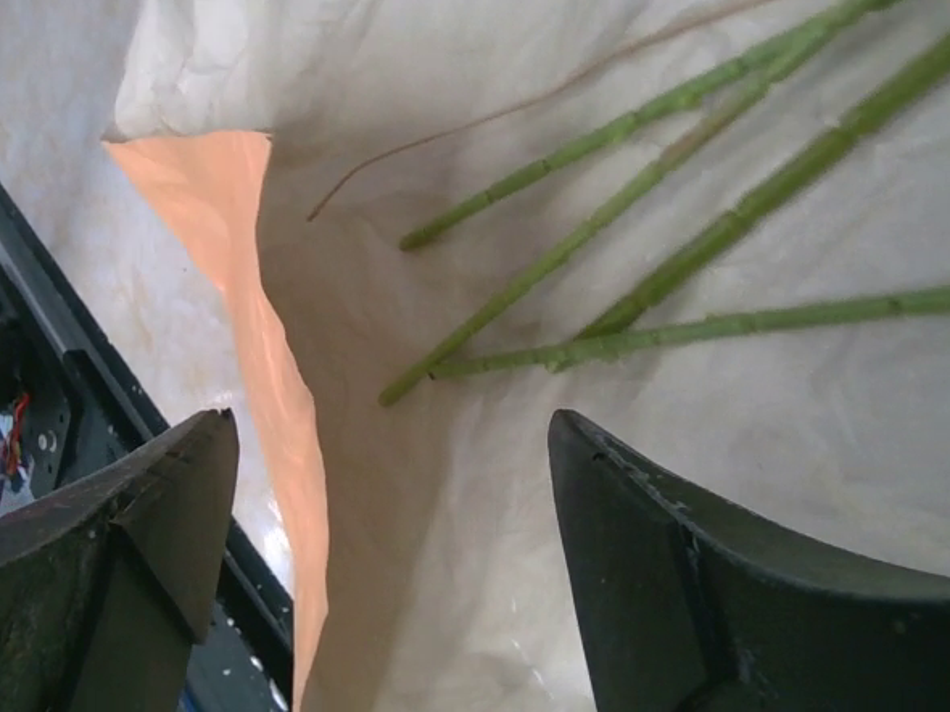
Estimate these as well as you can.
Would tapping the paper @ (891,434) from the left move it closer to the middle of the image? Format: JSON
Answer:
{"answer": "no"}
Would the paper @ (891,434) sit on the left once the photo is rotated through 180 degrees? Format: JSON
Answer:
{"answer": "yes"}
